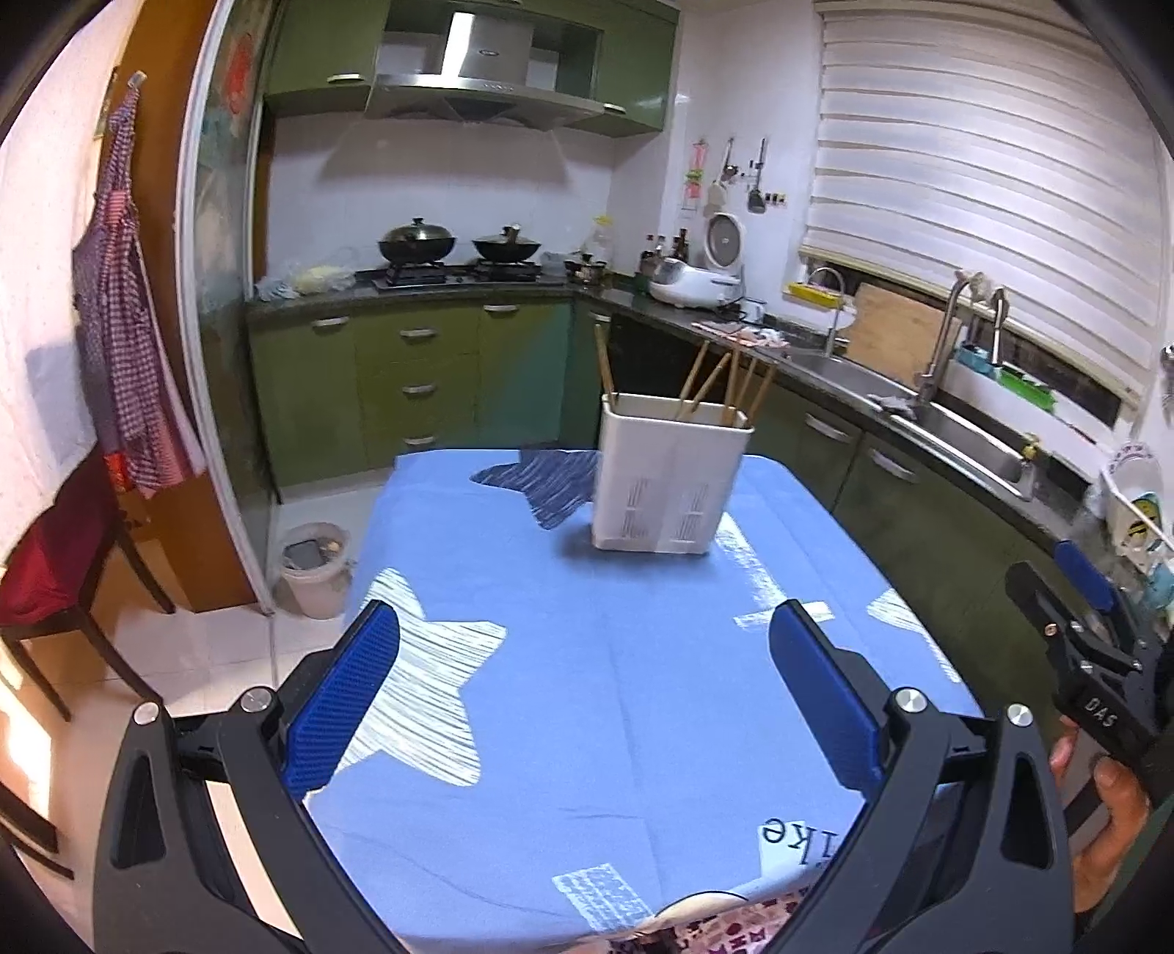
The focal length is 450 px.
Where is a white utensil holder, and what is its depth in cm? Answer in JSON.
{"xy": [666, 475], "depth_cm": 43.5}
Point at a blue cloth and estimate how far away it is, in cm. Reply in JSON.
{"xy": [580, 746], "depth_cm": 28.8}
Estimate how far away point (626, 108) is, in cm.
152.2
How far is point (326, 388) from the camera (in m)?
1.446
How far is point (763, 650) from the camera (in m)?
0.380
